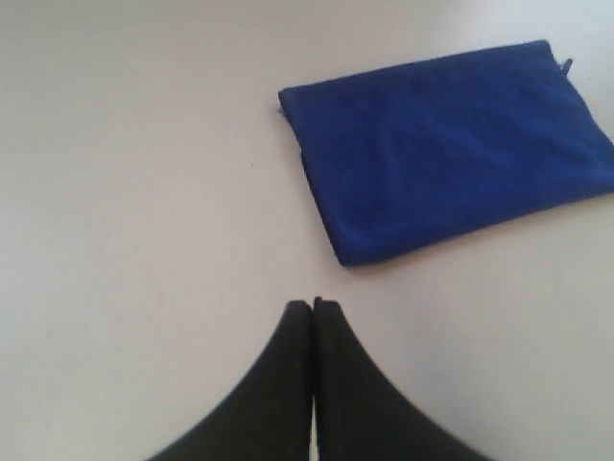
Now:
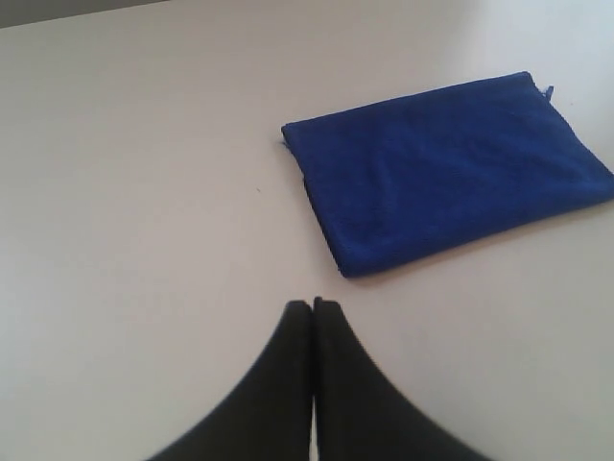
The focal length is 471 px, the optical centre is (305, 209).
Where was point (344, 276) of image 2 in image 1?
[344, 265]
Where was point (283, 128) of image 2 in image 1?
[280, 93]
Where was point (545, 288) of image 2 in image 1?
[550, 283]
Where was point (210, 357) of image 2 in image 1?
[199, 350]
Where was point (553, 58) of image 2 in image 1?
[572, 25]
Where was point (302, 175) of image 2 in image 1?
[300, 149]
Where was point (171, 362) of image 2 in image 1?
[156, 355]
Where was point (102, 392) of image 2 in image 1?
[82, 386]
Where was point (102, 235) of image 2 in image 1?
[79, 210]
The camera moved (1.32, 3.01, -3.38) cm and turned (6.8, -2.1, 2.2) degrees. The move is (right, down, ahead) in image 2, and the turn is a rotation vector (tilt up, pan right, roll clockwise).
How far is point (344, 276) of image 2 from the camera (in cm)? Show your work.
In image 1: (344, 265)
Lens distortion: small
With the camera's turn undone = (344, 265) rotated by (-6.8, 2.1, -2.2) degrees = (366, 321)
Disparity in y = 321 - 276 = 45 px
Pixels from centre = 321 - 209 = 112 px
Depth = (focal length · move down - pixels from centre · move ahead) / disparity = (471 · 3.01 - 112 · (-3.38)) / 45 = (1417.71 - (-378.56)) / 45 = 1796.27 / 45 = 39.9 cm
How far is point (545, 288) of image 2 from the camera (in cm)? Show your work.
In image 1: (550, 283)
Lens distortion: small
With the camera's turn undone = (550, 283) rotated by (-6.8, 2.1, -2.2) degrees = (583, 333)
Disparity in y = 333 - 288 = 45 px
Pixels from centre = 333 - 209 = 124 px
Depth = (focal length · move down - pixels from centre · move ahead) / disparity = (471 · 3.01 - 124 · (-3.38)) / 45 = (1417.71 - (-419.12)) / 45 = 1836.83 / 45 = 40.8 cm
